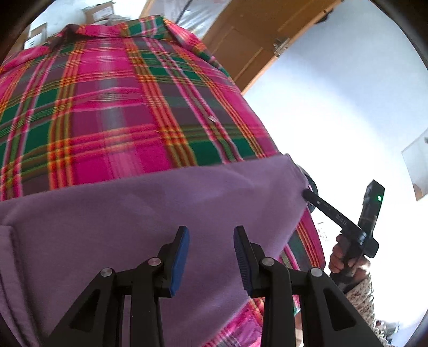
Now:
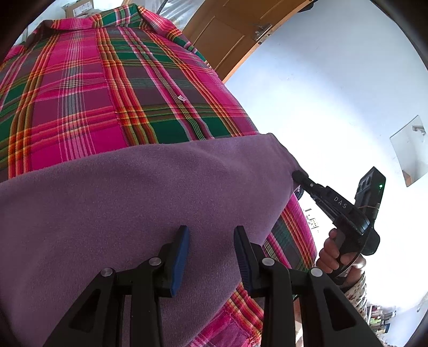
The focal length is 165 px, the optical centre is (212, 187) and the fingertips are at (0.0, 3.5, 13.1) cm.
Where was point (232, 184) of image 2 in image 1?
[256, 201]
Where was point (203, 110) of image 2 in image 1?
[232, 131]
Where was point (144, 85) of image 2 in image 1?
[178, 104]
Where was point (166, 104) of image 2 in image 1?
[200, 125]
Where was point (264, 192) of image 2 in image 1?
[281, 208]
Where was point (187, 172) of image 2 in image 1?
[222, 191]
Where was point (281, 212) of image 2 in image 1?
[295, 225]
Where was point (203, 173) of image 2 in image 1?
[237, 192]
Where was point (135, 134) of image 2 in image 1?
[177, 153]
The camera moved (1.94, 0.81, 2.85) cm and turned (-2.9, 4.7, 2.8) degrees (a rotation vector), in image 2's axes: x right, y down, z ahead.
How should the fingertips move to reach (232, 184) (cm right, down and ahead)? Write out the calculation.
Match in image 1: (256, 201)
Lens distortion: too large to triangulate
Estimated depth ≈ 16.3 cm
Right of the camera = (x - centre x) · depth / focal length = (232 - 212) · 16.3 / 165 = 2.0 cm
Down from the camera = (y - centre y) · depth / focal length = (184 - 187) · 16.3 / 165 = -0.3 cm
From the fingertips = (right, down, depth) - fingertips = (2.0, -0.3, 16.3) - (0.0, 3.5, 13.1) = (2.0, -3.8, 3.2) cm
If I closed now, would that point be between the fingertips? no
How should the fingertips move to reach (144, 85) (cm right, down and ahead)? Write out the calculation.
Match in image 1: (178, 104)
Lens distortion: too large to triangulate
Estimated depth ≈ 17.8 cm
Right of the camera ≈ -9.2 cm
Down from the camera ≈ -13.9 cm
From the fingertips = (right, down, depth) - fingertips = (-9.2, -13.9, 17.8) - (0.0, 3.5, 13.1) = (-9.2, -17.4, 4.7) cm
If I closed now, would that point be between the fingertips? no
